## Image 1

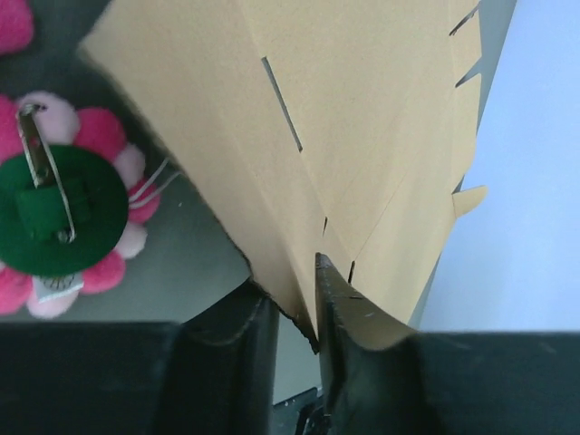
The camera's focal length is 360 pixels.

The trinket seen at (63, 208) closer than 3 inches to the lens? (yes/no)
no
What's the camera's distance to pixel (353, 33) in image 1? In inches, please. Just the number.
9.1
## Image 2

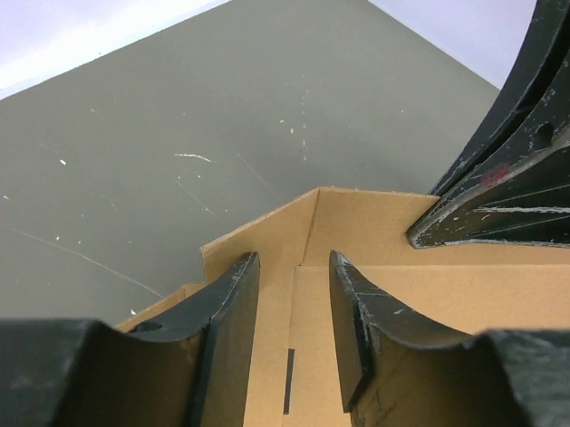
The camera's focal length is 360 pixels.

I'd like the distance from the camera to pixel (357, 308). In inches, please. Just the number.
3.5
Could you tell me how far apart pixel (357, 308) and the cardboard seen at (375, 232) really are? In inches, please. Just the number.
3.5
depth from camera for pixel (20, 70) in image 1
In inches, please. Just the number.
4.0
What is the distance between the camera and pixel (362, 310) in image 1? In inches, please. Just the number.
3.5
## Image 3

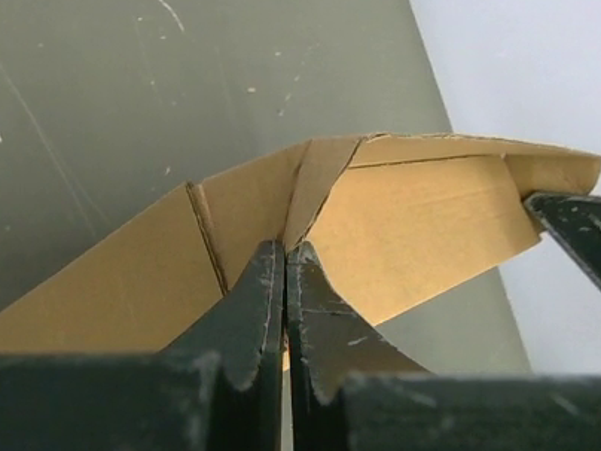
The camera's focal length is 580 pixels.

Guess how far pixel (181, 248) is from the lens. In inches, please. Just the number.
7.0
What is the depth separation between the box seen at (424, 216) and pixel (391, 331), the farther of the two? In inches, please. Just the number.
11.2
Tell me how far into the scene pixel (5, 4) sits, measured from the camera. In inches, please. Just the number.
13.2
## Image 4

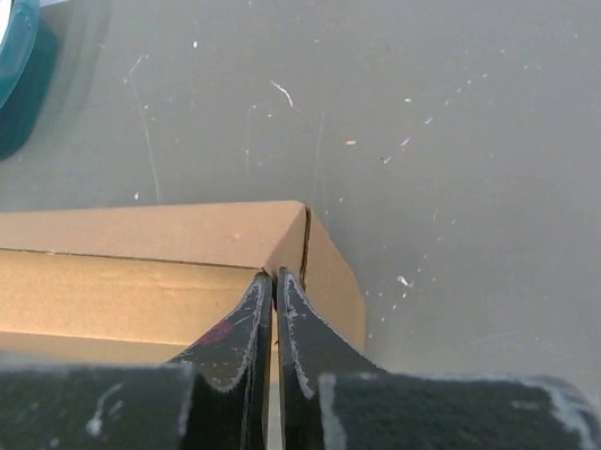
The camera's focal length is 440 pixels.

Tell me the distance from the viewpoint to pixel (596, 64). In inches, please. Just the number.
14.2
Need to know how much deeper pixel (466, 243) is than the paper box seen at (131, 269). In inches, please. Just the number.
5.8
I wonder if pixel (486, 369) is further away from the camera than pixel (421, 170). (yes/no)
no
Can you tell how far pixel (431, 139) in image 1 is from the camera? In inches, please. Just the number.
16.0
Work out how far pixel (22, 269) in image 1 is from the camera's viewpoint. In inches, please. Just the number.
3.9
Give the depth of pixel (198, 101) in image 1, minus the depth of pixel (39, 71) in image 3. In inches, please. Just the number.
-7.8
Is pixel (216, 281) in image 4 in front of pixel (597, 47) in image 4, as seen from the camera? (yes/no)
yes
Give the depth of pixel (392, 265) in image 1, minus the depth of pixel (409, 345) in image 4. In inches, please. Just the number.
3.0
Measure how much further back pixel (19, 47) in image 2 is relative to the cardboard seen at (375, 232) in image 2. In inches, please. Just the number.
9.6
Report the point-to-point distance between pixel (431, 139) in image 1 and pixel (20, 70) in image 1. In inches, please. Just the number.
15.4
